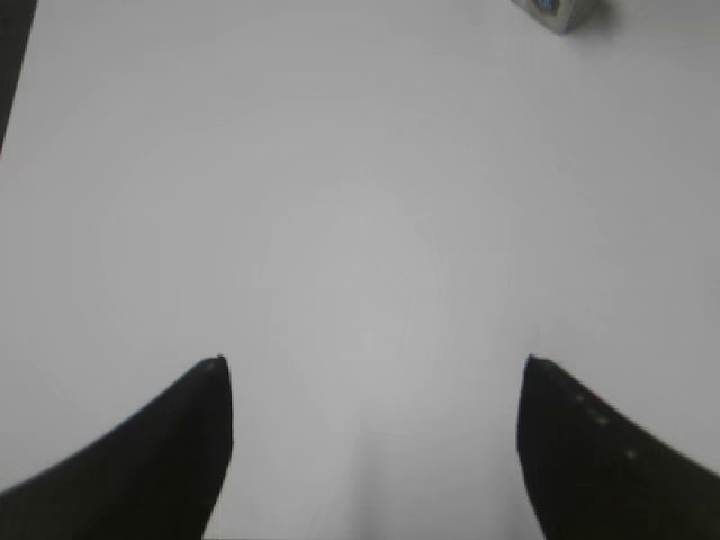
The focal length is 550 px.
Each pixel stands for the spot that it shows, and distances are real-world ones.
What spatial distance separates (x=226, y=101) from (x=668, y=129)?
30.3cm

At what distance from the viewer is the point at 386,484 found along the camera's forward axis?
0.30m

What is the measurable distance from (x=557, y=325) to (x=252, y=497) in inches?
7.81

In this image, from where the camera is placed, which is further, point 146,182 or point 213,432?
point 146,182

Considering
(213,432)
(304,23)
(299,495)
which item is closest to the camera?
(213,432)

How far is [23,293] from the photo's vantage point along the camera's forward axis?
0.37 m

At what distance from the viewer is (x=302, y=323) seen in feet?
1.13

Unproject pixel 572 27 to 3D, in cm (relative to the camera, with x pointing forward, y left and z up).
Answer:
(38.8, -14.7, 15.6)

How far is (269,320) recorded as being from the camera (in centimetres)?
34.6

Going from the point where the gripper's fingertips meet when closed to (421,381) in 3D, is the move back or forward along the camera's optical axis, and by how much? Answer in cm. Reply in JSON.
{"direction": "forward", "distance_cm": 20.4}

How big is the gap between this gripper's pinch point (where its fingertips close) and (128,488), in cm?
5.7

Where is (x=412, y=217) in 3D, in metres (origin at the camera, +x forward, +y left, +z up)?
(0.362, -0.034, 0.022)

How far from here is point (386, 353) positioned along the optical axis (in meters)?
0.33

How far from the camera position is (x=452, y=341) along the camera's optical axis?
0.33 m

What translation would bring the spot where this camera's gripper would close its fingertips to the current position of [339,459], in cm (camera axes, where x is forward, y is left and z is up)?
(19.0, 1.4, -8.5)

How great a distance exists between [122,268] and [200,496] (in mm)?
293

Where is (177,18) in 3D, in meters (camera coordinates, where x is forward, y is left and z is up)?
(0.443, 0.145, 0.185)

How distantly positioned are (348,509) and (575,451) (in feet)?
0.79

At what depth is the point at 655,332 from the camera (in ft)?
1.04

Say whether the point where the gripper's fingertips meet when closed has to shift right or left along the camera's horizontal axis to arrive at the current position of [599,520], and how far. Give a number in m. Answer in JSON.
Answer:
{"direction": "right", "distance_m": 0.033}

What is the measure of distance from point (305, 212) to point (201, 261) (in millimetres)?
75

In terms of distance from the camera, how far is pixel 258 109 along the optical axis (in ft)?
1.32

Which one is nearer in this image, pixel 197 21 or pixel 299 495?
pixel 299 495

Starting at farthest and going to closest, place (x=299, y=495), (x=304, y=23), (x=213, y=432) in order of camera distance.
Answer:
1. (x=304, y=23)
2. (x=299, y=495)
3. (x=213, y=432)

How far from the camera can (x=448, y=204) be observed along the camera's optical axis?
36.3cm

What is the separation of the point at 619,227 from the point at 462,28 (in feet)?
0.60

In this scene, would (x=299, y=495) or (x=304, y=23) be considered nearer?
(x=299, y=495)
